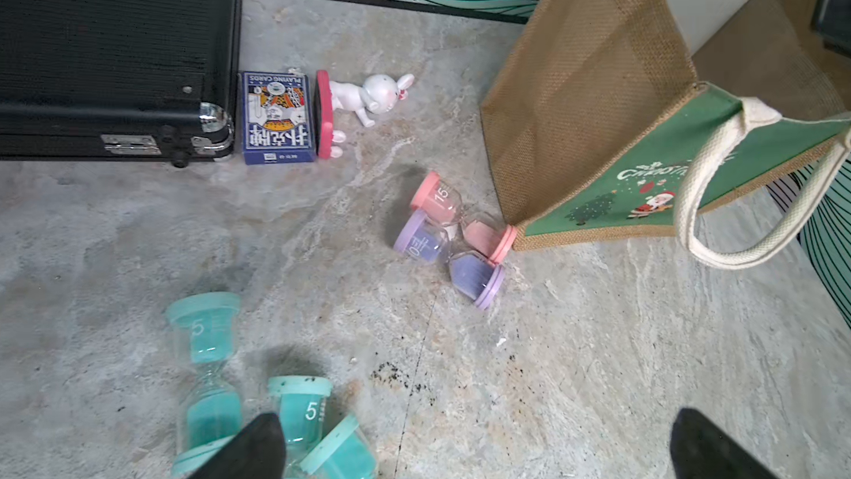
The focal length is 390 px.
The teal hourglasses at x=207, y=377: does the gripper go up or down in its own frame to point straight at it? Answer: down
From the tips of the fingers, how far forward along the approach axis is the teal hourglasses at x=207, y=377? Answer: 0.133 m
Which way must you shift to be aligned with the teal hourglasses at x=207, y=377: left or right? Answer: left
